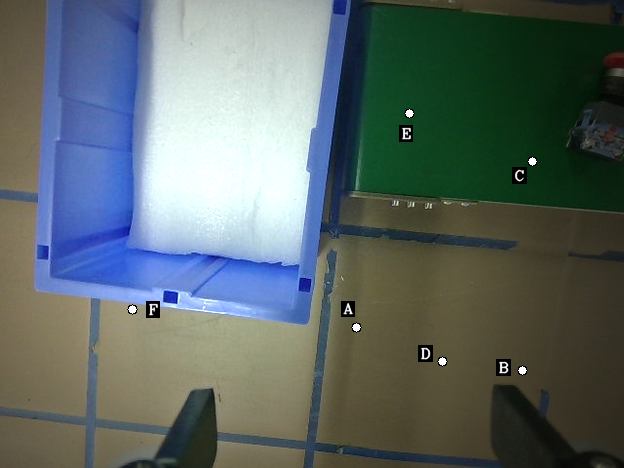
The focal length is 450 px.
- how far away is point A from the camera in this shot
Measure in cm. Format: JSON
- {"answer_cm": 46.7}
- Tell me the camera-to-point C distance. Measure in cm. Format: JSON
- {"answer_cm": 36.9}
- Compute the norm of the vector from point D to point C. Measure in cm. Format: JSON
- {"answer_cm": 22.1}
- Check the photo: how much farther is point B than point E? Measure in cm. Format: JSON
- {"answer_cm": 10.6}
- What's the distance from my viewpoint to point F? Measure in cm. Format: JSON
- {"answer_cm": 46.9}
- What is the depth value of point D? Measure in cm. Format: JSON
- {"answer_cm": 47.1}
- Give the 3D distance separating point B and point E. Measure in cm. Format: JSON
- {"answer_cm": 29.7}
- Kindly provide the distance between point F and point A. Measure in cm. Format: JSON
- {"answer_cm": 23.3}
